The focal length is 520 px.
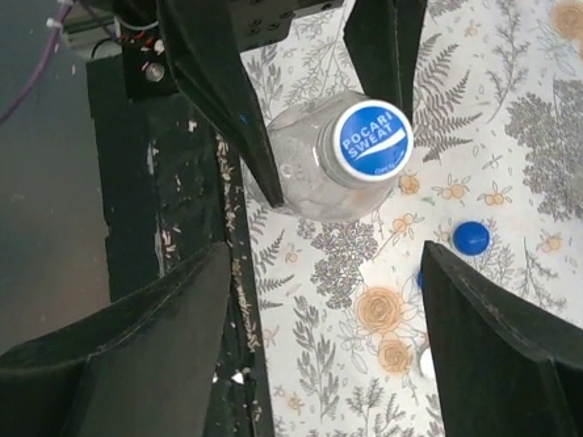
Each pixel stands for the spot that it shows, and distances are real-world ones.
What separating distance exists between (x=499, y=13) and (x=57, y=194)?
1.553 feet

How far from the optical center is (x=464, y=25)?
0.475 metres

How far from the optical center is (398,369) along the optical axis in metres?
0.452

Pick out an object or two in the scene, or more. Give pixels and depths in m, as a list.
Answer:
- table (343, 393): 0.459 m

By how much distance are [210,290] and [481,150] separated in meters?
0.392

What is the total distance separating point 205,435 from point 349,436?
0.430 feet

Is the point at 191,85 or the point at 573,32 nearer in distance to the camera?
the point at 191,85

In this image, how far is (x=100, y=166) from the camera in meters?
0.532

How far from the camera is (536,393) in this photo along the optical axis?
2.60 inches

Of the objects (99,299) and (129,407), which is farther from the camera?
(99,299)

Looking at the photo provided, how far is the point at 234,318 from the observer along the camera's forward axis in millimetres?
492

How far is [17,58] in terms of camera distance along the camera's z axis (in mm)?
566

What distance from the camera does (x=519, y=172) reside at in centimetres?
44.9

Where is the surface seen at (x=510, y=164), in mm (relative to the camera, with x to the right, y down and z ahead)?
(198, -49, 452)

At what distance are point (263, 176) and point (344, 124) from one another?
0.192 ft

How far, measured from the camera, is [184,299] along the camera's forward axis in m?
0.104

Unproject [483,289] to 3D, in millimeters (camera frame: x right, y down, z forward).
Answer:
(40, 15, 104)

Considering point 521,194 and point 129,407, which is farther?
point 521,194
